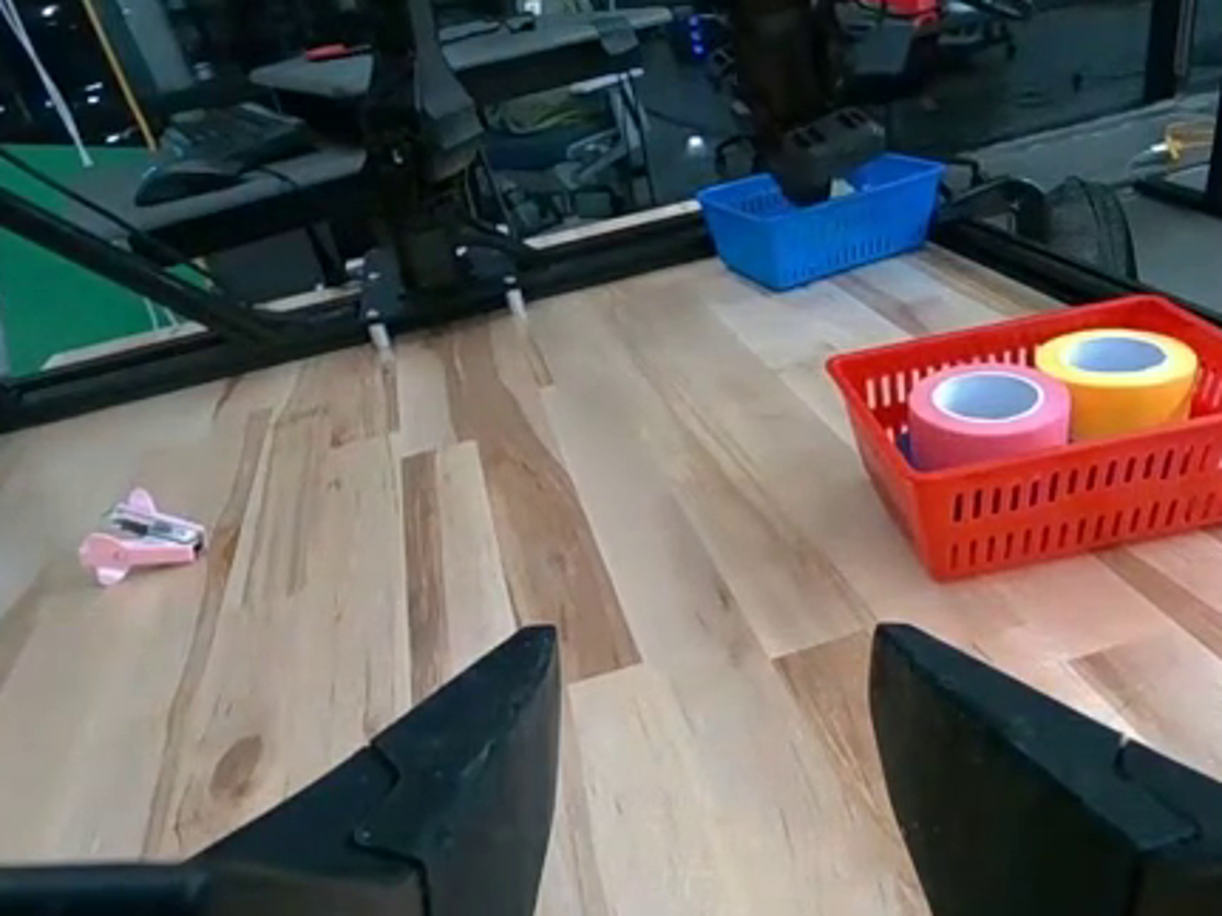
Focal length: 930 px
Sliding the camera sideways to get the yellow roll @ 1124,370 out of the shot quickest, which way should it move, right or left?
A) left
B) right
A
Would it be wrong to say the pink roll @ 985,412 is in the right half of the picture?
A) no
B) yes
A
